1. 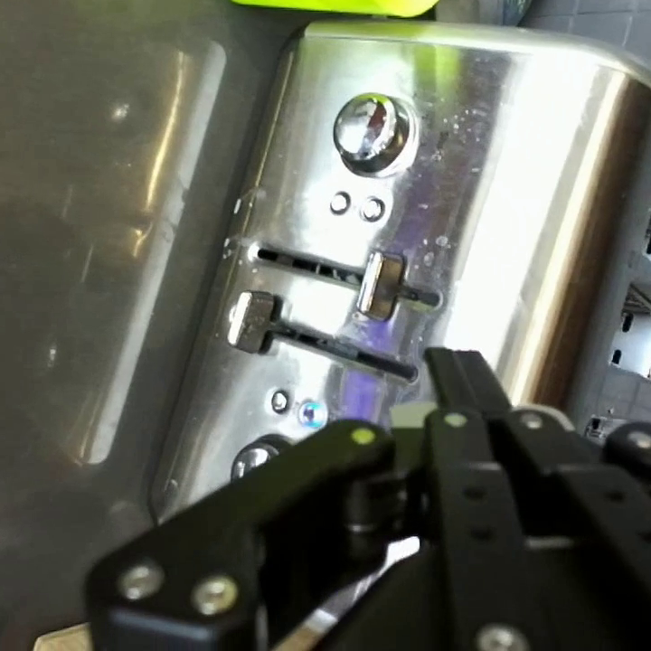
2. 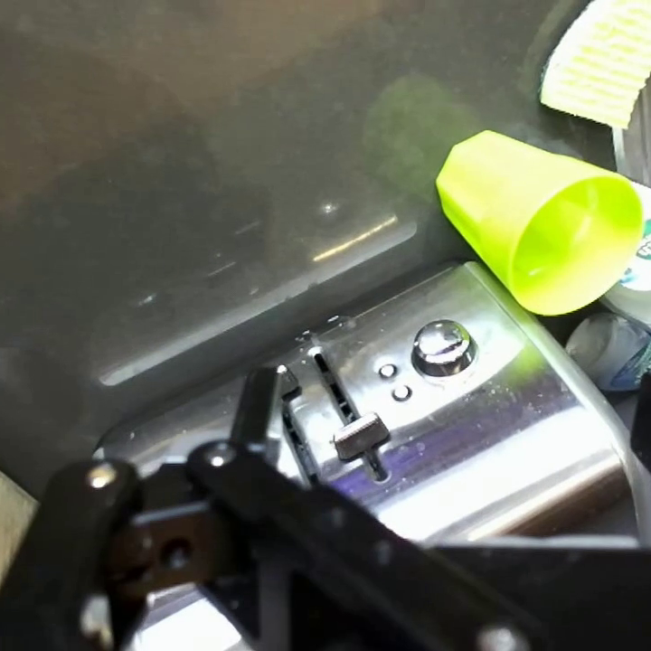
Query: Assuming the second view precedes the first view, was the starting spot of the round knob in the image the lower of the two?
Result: yes
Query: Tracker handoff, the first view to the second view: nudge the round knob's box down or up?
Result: down
